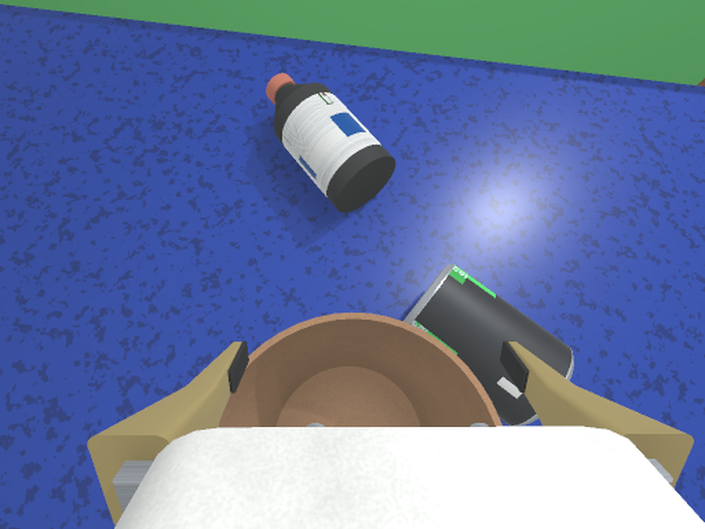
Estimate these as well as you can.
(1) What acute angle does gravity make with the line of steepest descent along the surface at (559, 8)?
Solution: ~0 deg
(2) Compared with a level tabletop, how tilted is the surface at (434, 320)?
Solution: ~31 deg
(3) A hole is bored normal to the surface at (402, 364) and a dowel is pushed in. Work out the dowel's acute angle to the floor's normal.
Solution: ~80 deg
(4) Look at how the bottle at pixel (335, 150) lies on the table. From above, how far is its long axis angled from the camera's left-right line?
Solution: ~52 deg
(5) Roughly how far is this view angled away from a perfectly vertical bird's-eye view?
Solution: ~20 deg
